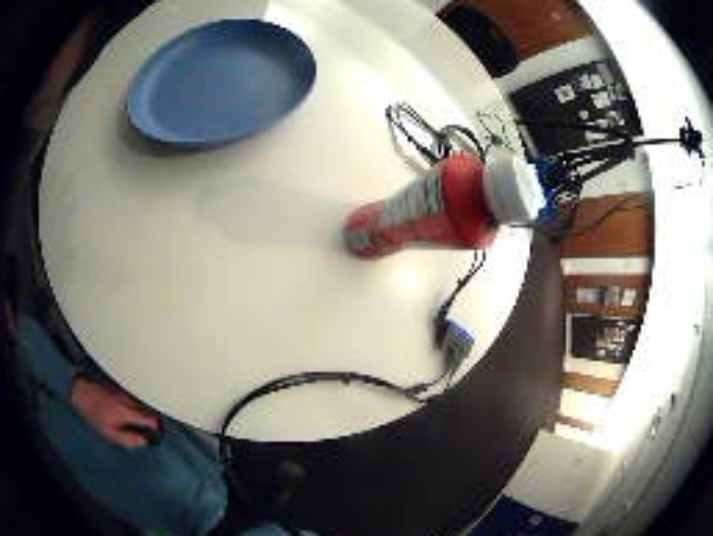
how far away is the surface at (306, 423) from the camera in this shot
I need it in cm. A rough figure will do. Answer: around 21 centimeters
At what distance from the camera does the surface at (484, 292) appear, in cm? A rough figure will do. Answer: around 38 centimeters
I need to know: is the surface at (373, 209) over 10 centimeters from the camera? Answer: yes
